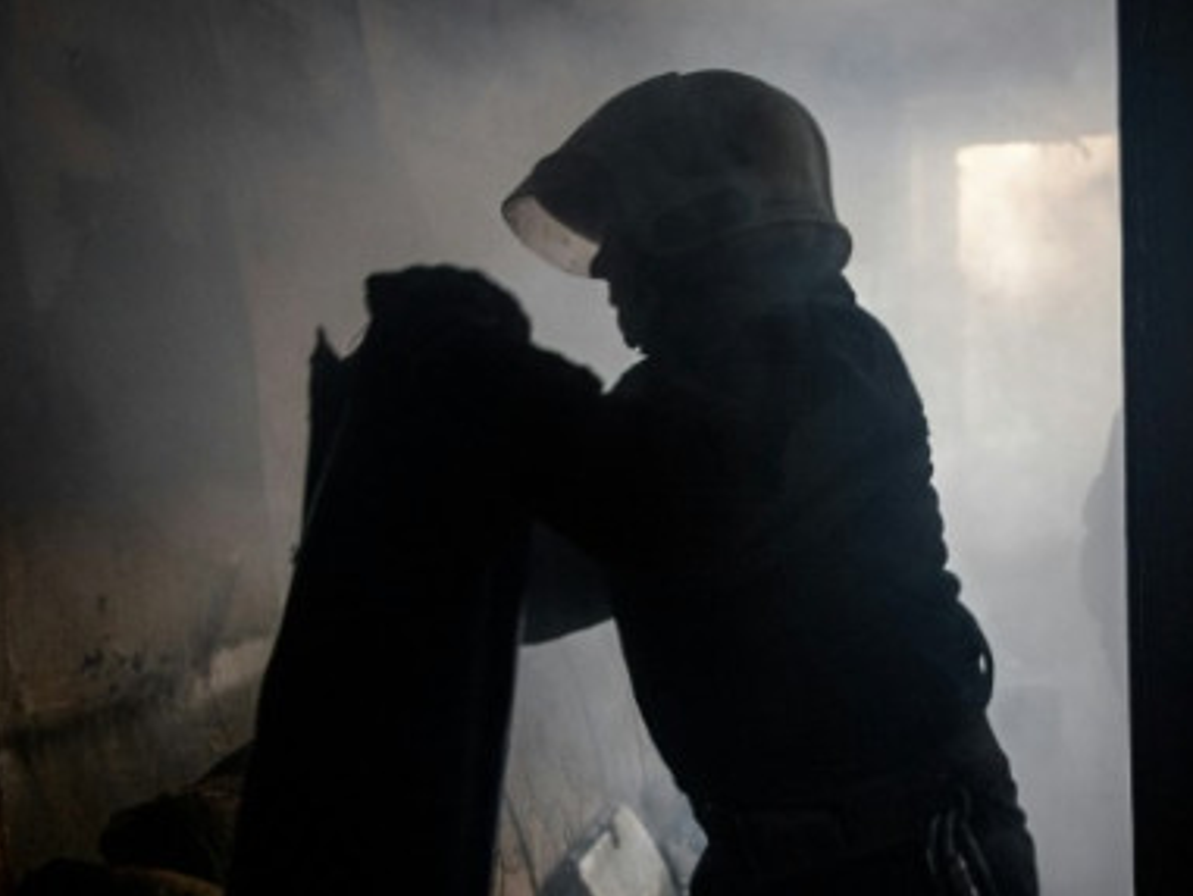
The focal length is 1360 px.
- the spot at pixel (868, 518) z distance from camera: 1.26 metres
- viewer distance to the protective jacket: 1.16 metres
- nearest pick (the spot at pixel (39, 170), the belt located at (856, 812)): the belt located at (856, 812)
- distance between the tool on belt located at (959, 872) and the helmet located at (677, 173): 0.73 metres
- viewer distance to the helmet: 1.35 metres
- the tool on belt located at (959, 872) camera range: 1.26 metres
